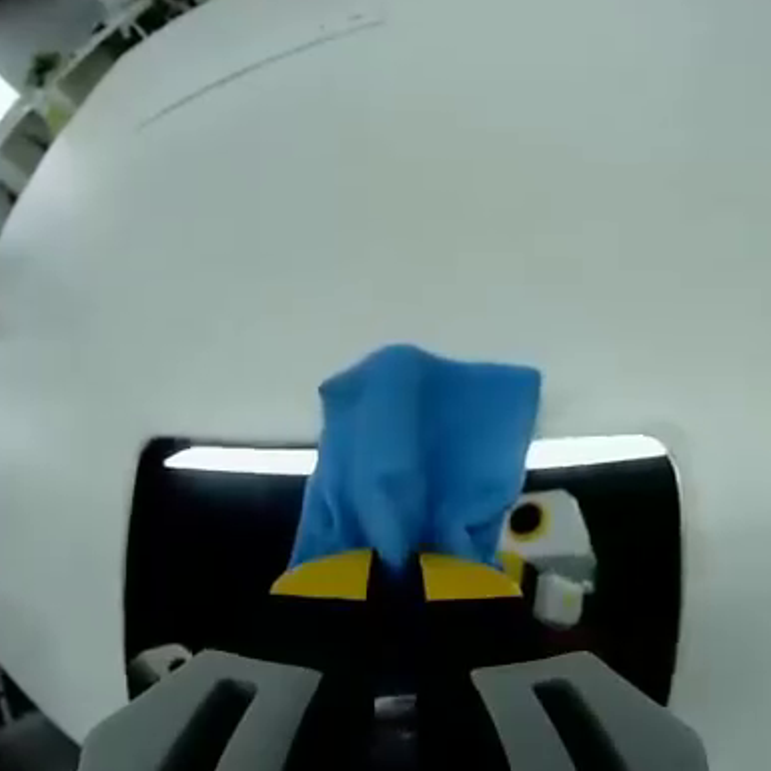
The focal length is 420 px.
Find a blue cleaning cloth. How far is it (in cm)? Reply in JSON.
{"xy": [423, 443], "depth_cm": 11.9}
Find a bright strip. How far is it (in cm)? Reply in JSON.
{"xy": [601, 449], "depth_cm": 12.1}
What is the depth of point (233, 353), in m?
0.195
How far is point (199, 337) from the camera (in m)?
0.208
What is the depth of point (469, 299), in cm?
16.4
